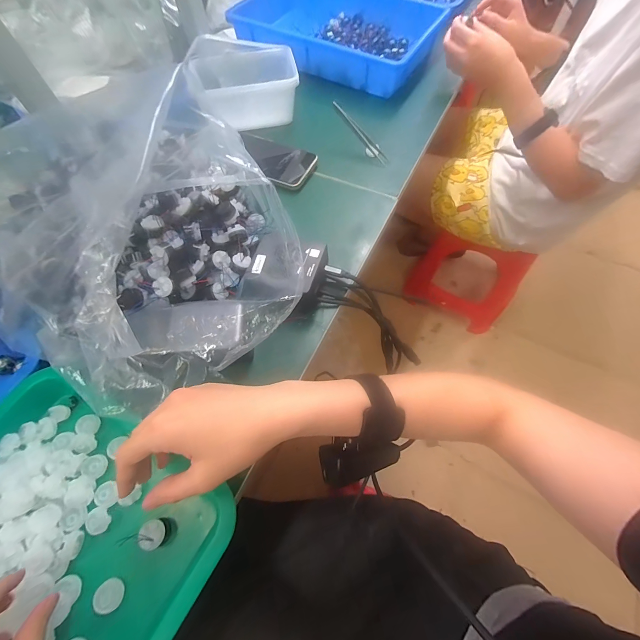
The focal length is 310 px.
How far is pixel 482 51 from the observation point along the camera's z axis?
0.505m

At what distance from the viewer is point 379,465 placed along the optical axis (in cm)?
27.8

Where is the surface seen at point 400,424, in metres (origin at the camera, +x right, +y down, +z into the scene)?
(0.064, 0.082, 0.244)

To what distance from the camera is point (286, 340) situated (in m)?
0.362

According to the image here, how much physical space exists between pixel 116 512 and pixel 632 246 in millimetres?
2324

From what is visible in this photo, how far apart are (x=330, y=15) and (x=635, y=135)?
24.09 inches

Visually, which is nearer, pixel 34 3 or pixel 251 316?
pixel 251 316

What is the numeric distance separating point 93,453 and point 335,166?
2.223ft

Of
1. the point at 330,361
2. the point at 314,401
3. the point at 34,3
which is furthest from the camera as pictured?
the point at 330,361

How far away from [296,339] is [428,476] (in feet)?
2.524

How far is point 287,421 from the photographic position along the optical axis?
0.217 metres

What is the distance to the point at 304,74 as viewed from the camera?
23.60 inches

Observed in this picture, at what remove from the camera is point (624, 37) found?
456mm

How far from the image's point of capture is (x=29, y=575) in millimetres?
246

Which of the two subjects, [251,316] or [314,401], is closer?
[314,401]

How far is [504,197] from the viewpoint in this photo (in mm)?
720

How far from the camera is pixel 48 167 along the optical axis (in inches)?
14.04

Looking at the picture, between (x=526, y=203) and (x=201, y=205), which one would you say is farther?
(x=526, y=203)

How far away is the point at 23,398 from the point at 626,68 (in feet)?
2.722

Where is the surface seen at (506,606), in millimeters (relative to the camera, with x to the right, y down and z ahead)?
(187, 288, 311)

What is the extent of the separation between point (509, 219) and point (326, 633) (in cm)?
83.1

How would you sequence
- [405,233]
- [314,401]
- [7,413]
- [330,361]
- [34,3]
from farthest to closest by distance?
1. [405,233]
2. [330,361]
3. [34,3]
4. [7,413]
5. [314,401]

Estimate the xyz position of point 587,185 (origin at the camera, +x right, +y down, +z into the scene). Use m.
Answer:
(0.455, -0.229, 0.527)
